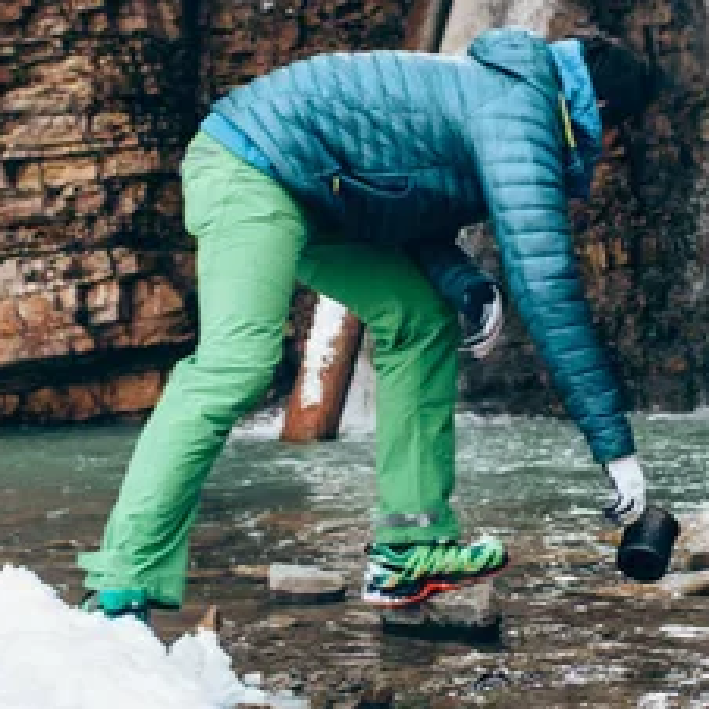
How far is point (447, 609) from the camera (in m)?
3.086
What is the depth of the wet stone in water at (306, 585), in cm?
360.1
